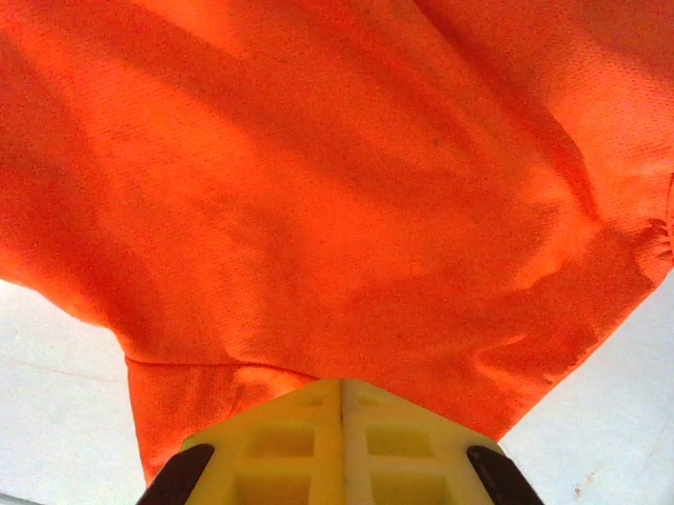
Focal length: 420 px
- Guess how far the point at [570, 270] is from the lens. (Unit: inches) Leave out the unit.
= 7.4
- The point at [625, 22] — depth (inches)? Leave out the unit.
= 6.3
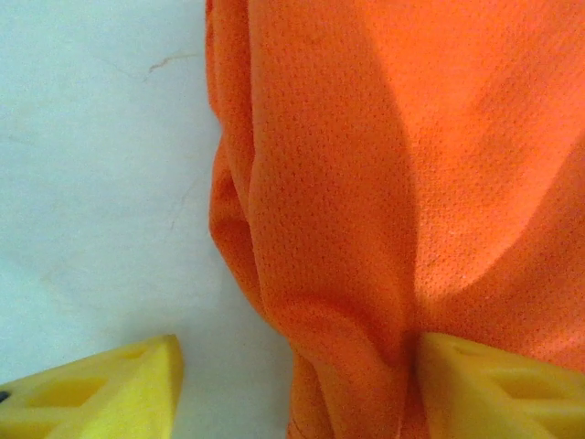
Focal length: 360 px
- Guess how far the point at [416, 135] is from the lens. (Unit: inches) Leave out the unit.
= 3.4
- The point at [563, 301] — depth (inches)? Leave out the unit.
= 3.4
